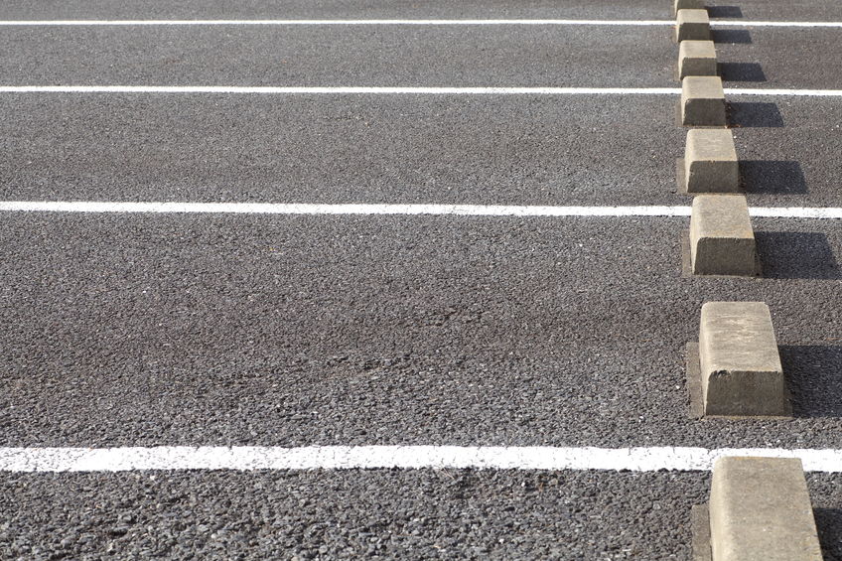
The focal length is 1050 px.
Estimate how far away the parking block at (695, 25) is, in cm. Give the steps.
Opposite edges: (674, 25), (710, 25)
Real span ~ 28.2 cm
Span in the image = 710 - 674 = 36 px
Distance = focal length * real span / span in the image = 1050 * 28.2 / 36 = 822.5 cm
